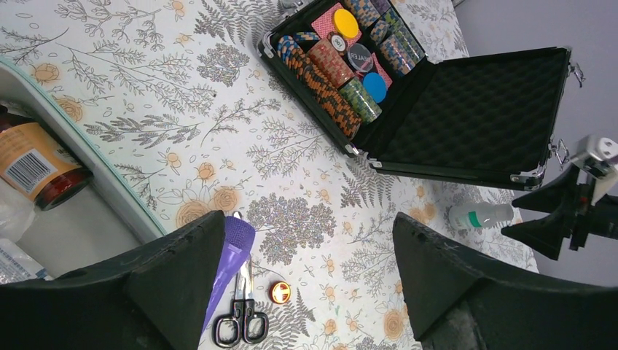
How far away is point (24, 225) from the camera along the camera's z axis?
251 millimetres

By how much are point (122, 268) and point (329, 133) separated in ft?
1.31

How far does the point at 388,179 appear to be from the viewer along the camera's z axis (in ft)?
1.71

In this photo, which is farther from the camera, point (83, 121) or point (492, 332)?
point (83, 121)

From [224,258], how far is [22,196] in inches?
6.98

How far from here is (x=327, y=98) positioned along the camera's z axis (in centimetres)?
43.2

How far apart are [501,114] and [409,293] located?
401mm

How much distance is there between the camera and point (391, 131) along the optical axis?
0.48 metres

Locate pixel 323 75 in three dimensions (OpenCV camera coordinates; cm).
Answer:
(1.9, -14.3, 43.4)

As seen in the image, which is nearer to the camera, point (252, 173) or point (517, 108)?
point (252, 173)

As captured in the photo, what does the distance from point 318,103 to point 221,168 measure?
160mm

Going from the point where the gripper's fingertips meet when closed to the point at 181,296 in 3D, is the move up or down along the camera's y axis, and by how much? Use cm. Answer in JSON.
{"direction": "down", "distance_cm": 1.9}

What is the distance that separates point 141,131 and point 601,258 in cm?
90.3

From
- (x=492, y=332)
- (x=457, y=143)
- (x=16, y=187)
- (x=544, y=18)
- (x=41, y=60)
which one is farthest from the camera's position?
(x=544, y=18)

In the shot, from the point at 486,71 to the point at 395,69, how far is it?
0.484ft

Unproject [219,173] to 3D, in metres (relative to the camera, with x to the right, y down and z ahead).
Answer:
(-0.106, -0.006, 0.367)

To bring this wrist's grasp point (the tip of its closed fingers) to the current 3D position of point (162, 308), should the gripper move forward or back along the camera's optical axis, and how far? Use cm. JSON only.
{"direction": "back", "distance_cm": 6.1}

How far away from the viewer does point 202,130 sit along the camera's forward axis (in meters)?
0.37

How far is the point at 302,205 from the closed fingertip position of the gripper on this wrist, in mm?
272

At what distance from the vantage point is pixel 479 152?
39.0 centimetres

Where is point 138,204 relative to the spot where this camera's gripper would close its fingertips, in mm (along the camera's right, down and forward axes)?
(-132, 2, 94)

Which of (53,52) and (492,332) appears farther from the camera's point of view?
(53,52)

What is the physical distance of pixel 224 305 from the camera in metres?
0.34

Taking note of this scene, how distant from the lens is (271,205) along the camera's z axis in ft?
1.30

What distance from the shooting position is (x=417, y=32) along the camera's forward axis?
2.182ft

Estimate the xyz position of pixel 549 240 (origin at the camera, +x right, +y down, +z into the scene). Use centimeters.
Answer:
(33.8, 8.8, 43.8)

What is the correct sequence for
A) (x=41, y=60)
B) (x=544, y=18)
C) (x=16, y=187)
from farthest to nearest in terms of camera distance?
(x=544, y=18) > (x=41, y=60) > (x=16, y=187)
